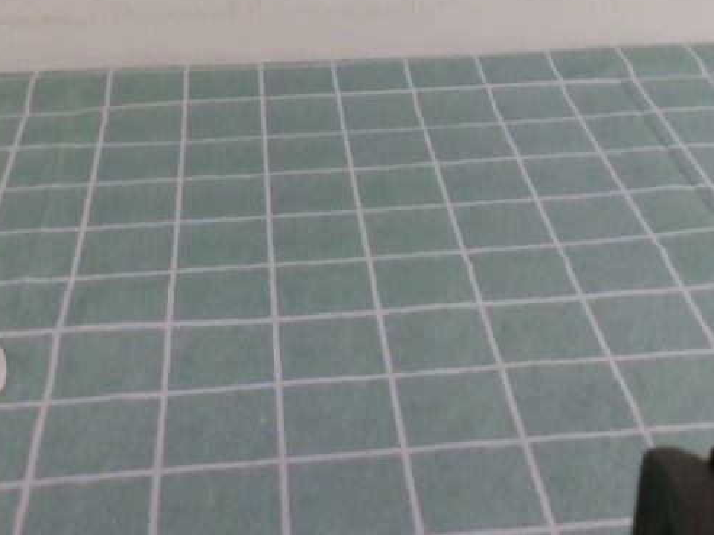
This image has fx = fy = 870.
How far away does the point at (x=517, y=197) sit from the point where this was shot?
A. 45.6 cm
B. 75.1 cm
A
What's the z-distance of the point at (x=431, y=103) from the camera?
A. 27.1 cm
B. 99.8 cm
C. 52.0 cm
C
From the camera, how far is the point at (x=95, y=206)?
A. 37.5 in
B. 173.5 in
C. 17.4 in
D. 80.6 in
C
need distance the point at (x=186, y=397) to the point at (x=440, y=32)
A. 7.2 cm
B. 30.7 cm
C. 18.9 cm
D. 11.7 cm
B
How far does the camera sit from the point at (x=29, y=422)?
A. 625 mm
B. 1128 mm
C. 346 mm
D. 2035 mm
C
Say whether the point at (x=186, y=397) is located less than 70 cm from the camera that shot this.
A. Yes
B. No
A
